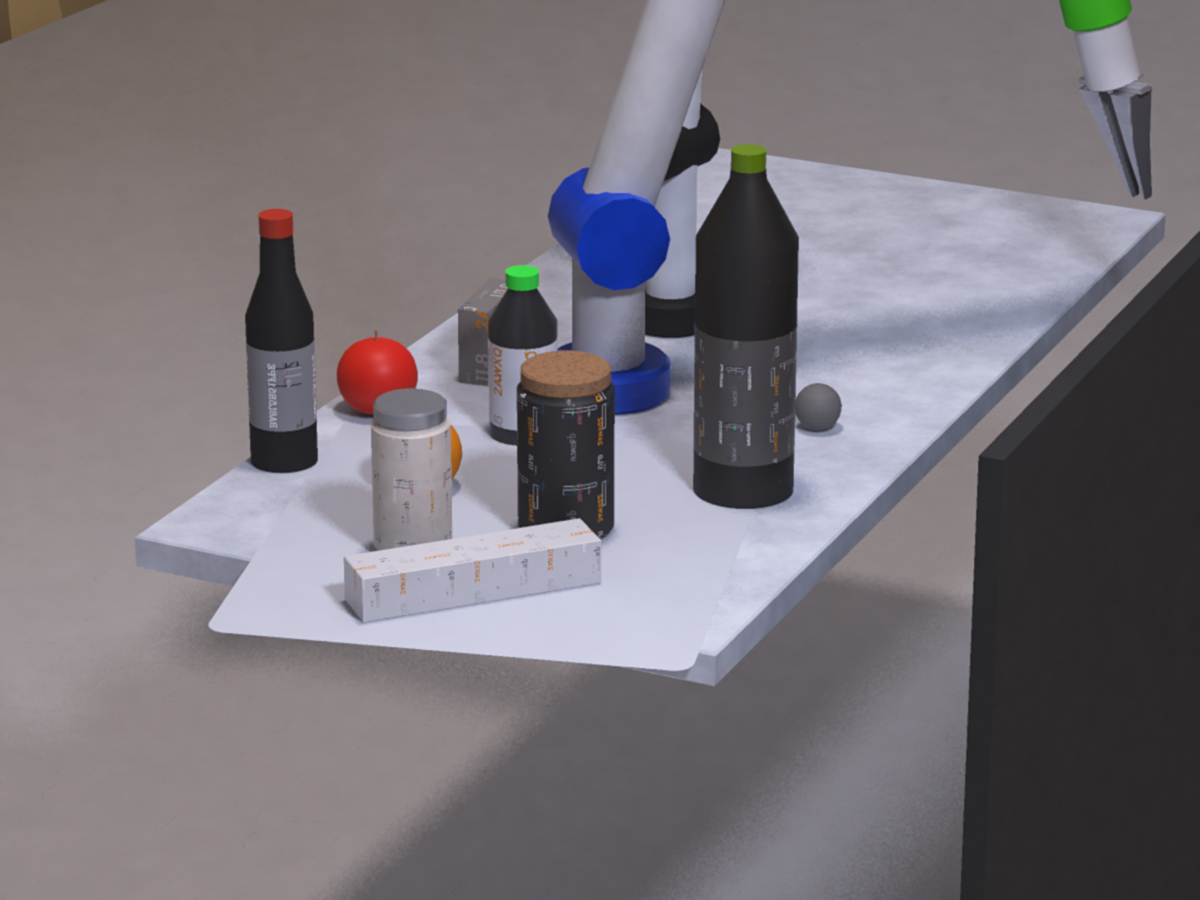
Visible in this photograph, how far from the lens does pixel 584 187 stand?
344.0 centimetres

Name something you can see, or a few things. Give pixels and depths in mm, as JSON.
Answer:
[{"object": "jar", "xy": [411, 469], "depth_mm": 3130}]

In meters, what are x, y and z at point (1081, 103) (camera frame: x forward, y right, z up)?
(6.371, 0.809, 0.582)

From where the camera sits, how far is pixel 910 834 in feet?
13.166

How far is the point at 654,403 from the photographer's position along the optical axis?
348.1 cm

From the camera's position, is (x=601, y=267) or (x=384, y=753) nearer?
(x=601, y=267)

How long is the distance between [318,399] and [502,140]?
1.150 m

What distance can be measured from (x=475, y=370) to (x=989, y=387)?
1.574ft

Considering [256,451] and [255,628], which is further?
[256,451]

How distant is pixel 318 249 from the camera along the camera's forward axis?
18.709ft

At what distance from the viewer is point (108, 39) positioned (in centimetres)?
671.8

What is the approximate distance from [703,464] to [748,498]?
0.049m

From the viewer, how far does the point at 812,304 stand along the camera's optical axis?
12.254 ft

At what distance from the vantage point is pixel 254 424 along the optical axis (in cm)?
333.8

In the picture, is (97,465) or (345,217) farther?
(345,217)

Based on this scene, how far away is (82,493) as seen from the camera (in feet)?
15.916

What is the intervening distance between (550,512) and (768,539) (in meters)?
0.188

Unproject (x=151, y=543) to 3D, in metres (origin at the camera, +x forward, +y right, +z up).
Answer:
(3.215, -0.380, -0.079)
